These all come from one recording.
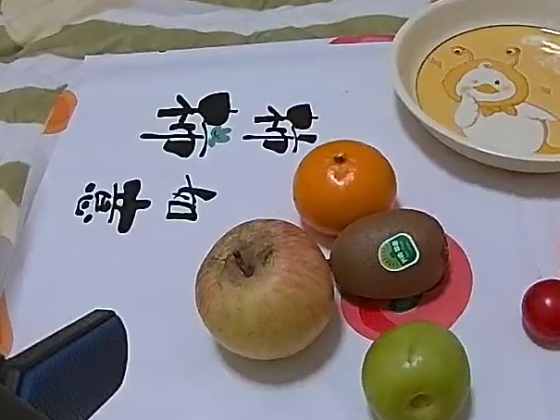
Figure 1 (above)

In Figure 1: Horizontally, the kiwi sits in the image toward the right.
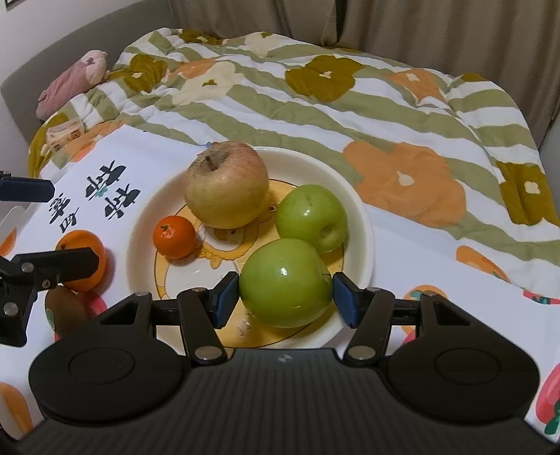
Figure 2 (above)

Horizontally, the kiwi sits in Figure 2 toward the left.
